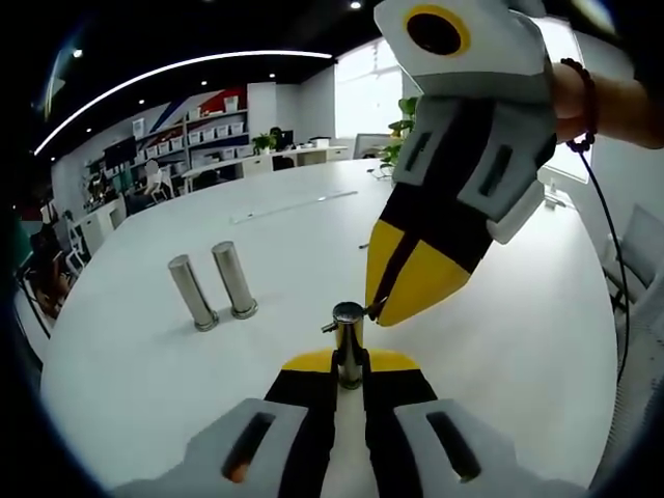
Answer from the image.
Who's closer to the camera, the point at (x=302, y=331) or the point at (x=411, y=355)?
point at (x=411, y=355)
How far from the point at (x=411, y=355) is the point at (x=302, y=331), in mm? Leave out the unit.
84
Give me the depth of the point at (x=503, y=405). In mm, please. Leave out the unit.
87
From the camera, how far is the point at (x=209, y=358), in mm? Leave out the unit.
130
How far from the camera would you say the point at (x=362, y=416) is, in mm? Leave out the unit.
100
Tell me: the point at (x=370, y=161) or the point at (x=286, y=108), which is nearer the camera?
point at (x=370, y=161)
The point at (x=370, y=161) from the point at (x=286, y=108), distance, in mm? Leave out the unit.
5149
